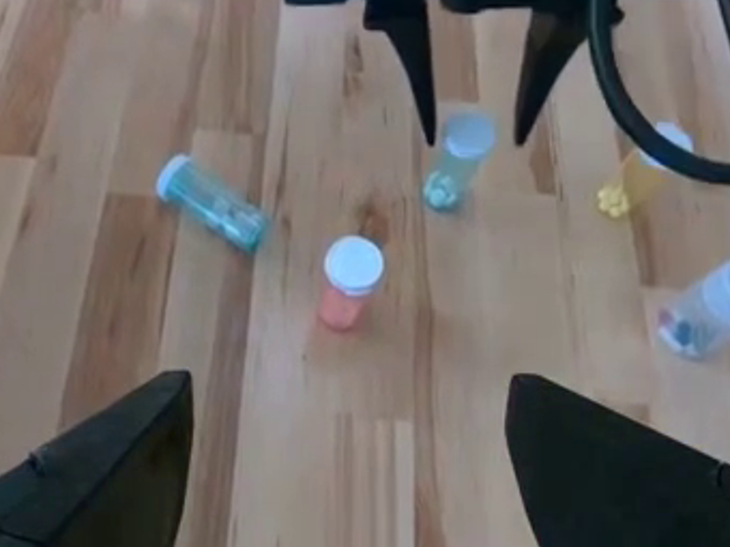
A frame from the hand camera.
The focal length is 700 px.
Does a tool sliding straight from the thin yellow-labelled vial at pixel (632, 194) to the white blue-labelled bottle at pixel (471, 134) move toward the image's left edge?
Yes
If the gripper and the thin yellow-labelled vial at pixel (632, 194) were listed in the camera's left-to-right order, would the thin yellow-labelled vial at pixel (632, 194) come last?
Yes
